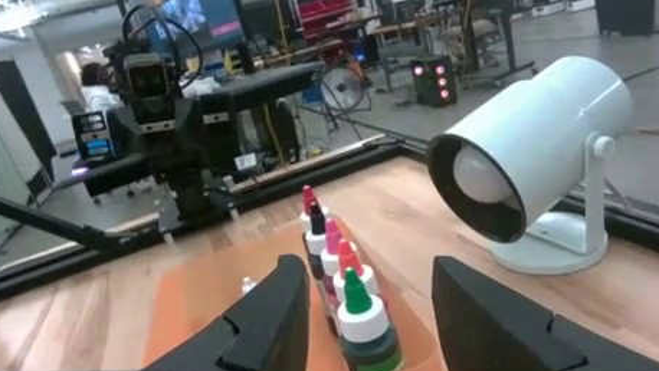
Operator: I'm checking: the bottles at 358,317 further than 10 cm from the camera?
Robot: Yes.
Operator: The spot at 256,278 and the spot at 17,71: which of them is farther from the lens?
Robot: The spot at 17,71 is farther.
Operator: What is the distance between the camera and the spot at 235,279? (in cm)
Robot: That's 47.3 cm.
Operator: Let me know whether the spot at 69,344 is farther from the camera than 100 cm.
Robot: No.
